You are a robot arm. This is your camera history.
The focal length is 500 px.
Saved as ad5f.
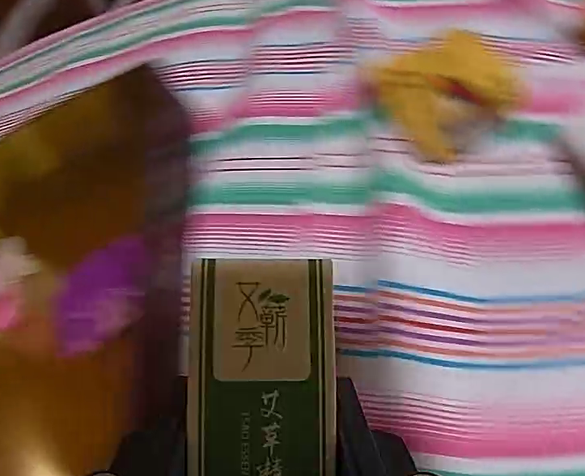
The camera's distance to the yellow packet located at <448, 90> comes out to 221 millimeters.
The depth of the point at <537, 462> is 170 millimeters.
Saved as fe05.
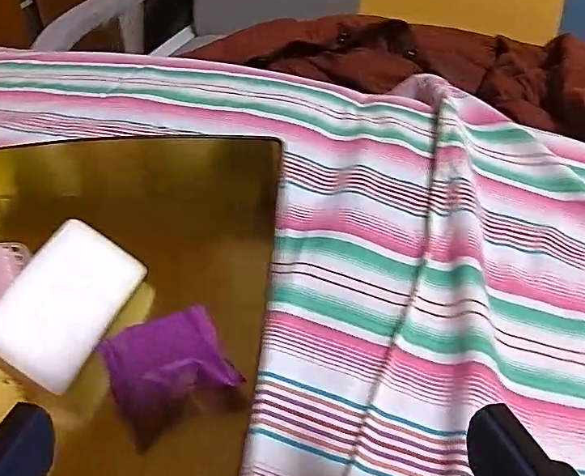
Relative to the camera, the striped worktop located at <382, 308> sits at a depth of 281 millimeters.
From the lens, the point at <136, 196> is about 352 millimeters away.
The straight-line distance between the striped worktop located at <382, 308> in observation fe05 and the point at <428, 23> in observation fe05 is 745 millimeters.
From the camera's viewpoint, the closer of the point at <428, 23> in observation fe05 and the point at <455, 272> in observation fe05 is the point at <455, 272> in observation fe05.
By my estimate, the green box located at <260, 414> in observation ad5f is 95 millimeters from the camera.
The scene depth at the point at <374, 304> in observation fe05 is 283 millimeters.
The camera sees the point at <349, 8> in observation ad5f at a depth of 314 millimeters.
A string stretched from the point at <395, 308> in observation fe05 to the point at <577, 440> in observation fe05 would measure 132 millimeters.
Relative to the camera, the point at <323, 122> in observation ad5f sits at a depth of 290 millimeters.
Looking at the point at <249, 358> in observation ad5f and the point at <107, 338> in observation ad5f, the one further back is the point at <107, 338> in observation ad5f.
